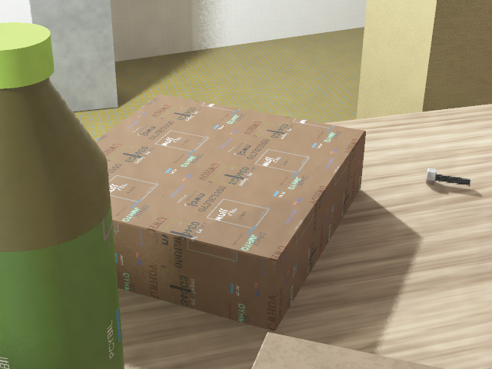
Input: For this photo, is the bolt @ <444, 178> or the box @ <226, 204> closer to the camera?
Output: the box
Input: I need to know which is nearer the camera, the surface at <15, 291> or the surface at <250, 97>.
Output: the surface at <15, 291>
Input: Guess how far the surface at <27, 180> is from the lens.
Output: 0.260 m
Input: Depth estimate for the surface at <150, 293>, please.
Output: 0.404 m
Input: how far away is the surface at <280, 140> from the camera in this shot
Output: 0.477 m
